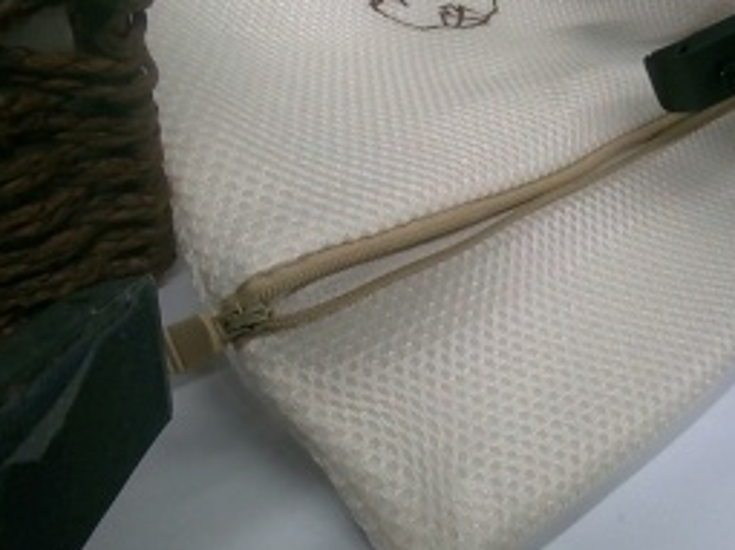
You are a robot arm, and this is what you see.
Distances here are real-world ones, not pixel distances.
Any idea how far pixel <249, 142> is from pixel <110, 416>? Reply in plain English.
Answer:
Measured in 3D, the distance from pixel <249, 142> to pixel <110, 416> is 10.0 cm.
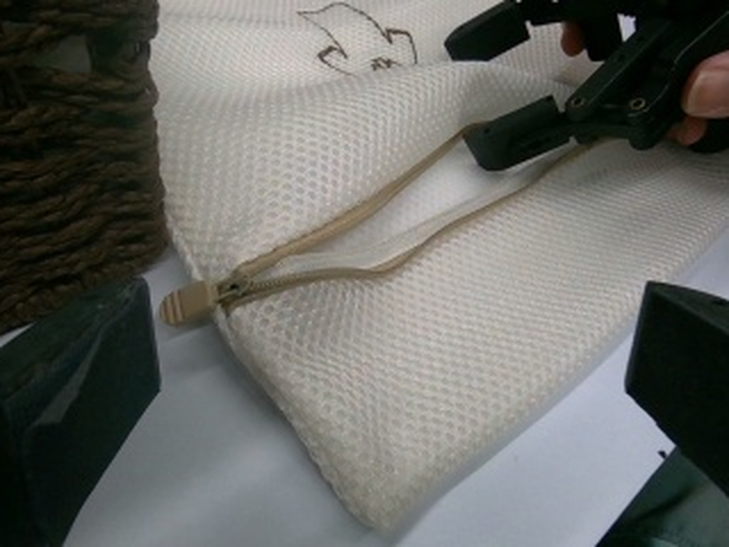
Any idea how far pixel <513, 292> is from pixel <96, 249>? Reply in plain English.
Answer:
Measured in 3D, the distance from pixel <513, 292> to pixel <96, 249> is 14.0 cm.
